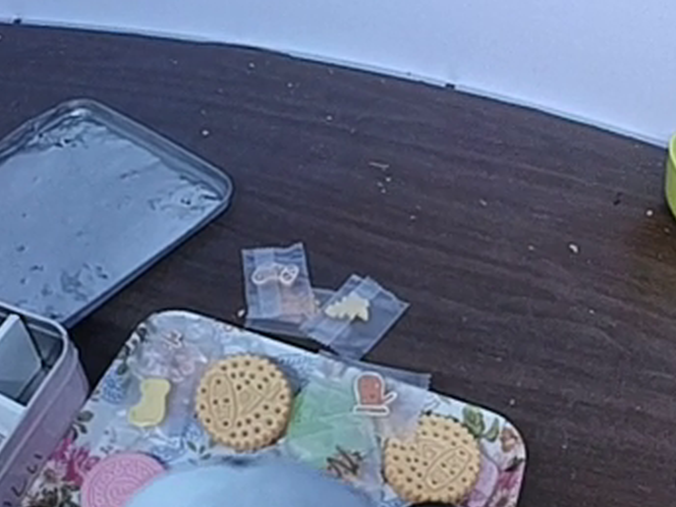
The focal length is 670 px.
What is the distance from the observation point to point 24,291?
0.38 m

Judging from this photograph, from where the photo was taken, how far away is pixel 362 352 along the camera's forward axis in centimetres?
35.9

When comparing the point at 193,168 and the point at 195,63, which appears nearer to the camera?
the point at 193,168

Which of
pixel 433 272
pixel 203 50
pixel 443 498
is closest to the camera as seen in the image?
pixel 443 498

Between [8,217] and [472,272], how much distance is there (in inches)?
12.26

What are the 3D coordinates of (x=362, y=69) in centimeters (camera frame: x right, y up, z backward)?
(2.4, 16.2, -57.6)

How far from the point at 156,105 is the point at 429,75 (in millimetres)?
243

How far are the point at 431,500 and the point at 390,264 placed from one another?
0.16 meters

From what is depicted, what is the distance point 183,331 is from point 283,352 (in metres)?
0.06

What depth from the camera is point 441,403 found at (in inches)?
12.80

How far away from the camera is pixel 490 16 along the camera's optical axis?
533mm

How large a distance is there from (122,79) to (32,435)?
0.37 meters

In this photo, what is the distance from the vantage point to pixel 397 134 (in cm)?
50.8

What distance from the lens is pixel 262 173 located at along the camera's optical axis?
46.4 cm

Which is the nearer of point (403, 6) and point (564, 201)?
point (564, 201)

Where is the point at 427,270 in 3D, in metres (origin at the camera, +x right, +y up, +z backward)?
(0.055, -0.010, -0.409)

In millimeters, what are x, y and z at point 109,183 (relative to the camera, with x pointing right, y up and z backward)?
(-159, 50, -446)

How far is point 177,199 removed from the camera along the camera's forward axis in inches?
17.23

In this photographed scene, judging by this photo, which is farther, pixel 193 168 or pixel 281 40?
pixel 281 40

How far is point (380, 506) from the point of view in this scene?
29.5 centimetres

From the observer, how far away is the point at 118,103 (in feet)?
1.72

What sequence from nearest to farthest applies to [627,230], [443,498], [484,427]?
[443,498] < [484,427] < [627,230]

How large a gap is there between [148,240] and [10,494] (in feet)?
0.63
